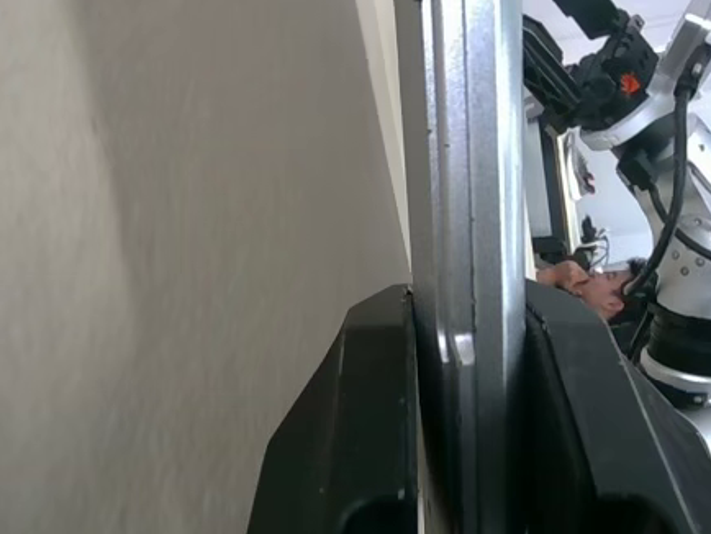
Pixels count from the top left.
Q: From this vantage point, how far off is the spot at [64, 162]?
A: 10.1 cm
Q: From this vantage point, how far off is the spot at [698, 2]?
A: 32.0 cm
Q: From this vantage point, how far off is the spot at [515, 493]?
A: 7.5 cm
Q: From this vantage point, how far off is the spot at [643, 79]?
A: 35.0 cm
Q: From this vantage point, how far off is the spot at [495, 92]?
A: 6.8 cm
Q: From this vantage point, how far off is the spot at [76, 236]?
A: 10.0 cm
